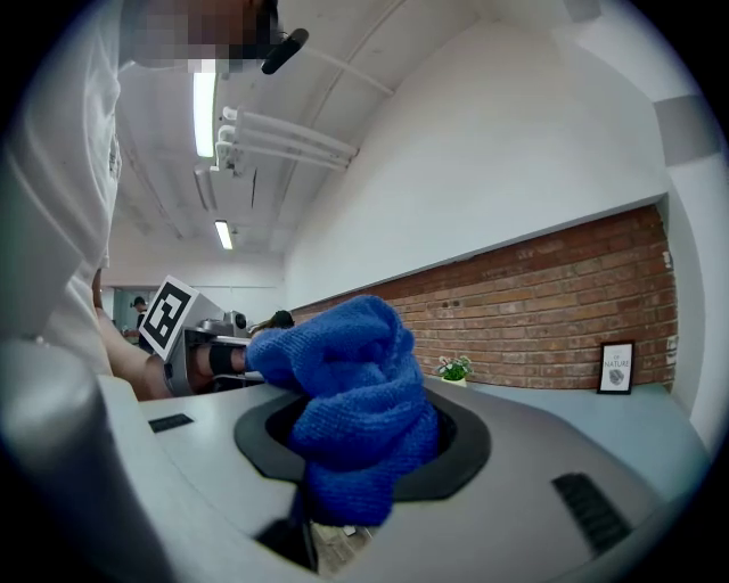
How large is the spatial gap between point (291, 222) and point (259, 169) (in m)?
1.331

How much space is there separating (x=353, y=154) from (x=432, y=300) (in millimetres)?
1612

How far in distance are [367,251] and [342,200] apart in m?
0.785

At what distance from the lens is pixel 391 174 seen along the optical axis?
1109mm

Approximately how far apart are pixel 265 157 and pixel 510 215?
103.09 inches

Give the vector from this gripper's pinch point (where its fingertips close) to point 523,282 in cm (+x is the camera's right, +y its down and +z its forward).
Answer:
(71.9, -8.5, 50.7)

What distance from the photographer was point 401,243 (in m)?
1.056

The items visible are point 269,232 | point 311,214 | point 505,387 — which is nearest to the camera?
point 505,387

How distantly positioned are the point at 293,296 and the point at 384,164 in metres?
3.081

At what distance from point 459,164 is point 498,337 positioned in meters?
0.884

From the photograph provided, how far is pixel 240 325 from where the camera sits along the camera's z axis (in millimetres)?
169

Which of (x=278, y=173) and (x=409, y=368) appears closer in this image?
(x=409, y=368)

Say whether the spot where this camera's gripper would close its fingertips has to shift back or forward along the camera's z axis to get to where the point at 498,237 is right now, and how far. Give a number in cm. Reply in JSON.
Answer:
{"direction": "forward", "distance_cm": 49.0}

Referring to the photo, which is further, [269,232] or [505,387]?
[269,232]

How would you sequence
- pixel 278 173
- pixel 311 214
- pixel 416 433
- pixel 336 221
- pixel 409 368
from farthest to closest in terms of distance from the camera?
1. pixel 311 214
2. pixel 278 173
3. pixel 336 221
4. pixel 409 368
5. pixel 416 433

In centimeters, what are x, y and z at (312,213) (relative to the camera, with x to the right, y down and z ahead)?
(-82.8, -122.3, 255.7)

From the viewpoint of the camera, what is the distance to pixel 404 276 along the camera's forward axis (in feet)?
3.680

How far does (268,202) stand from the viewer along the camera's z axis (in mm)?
2569

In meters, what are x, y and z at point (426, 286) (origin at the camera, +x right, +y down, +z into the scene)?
(0.394, -0.024, 1.063)

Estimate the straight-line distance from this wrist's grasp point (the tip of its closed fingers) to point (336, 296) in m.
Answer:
1.837

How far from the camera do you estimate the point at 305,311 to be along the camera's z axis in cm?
314.2

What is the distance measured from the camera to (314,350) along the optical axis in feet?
0.234

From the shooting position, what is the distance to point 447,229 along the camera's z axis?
0.794 m

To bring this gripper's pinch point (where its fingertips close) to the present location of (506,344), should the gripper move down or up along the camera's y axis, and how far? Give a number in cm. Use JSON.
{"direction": "down", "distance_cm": 20.5}

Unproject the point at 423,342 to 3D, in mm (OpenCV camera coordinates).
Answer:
(385, 343, 1078)

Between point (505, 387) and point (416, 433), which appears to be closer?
point (416, 433)

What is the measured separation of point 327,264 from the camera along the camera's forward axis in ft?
6.577
